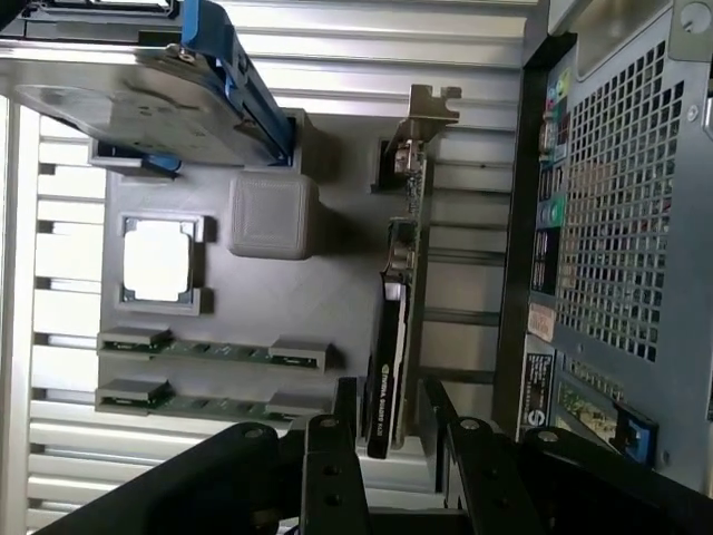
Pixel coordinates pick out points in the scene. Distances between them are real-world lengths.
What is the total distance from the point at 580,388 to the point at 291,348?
16.0 cm

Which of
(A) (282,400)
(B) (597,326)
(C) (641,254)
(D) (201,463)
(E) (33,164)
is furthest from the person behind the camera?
(E) (33,164)

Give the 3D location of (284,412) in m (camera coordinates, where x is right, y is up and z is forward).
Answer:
(-0.045, -0.088, 0.275)

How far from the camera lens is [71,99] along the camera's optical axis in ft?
0.590

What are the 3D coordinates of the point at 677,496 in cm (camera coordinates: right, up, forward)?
(5.8, -4.0, 7.8)

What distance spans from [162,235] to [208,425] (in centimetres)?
13.3

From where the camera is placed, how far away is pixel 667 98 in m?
0.149

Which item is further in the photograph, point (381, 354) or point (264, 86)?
point (381, 354)

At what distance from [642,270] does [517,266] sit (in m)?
0.116

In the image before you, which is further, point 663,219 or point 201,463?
point 663,219

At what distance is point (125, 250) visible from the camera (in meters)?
0.281

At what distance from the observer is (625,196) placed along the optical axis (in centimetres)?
16.9

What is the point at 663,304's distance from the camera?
0.461 ft

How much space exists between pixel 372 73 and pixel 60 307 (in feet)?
0.890

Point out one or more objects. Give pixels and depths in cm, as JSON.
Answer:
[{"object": "gpu", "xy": [398, 323], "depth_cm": 21.1}]

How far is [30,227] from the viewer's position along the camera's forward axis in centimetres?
30.7

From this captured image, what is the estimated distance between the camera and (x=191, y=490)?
0.082 m

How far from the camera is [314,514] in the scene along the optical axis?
0.072 meters
